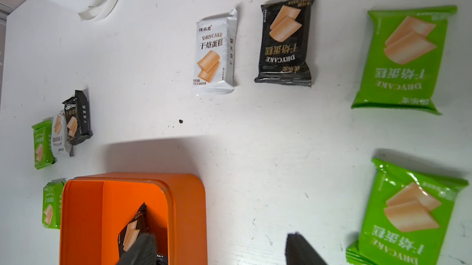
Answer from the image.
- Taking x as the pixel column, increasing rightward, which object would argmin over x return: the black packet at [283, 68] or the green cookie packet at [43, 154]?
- the green cookie packet
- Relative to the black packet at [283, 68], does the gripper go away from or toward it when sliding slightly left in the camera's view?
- away from
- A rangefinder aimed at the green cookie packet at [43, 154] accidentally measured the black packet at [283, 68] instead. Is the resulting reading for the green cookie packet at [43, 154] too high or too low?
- too low
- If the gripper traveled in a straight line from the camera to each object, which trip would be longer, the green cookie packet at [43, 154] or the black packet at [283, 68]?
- the green cookie packet
